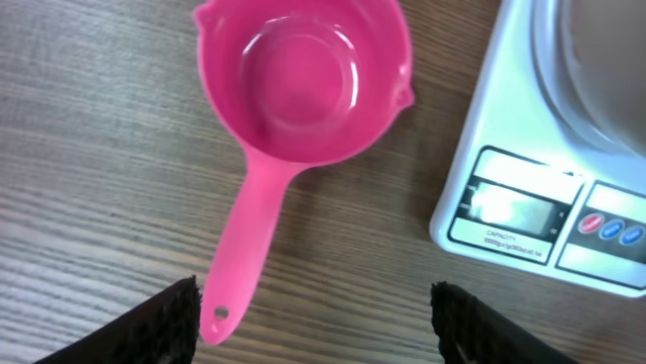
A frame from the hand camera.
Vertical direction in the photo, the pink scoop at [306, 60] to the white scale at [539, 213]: down.
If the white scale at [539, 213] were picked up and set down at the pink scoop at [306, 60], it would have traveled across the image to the left.
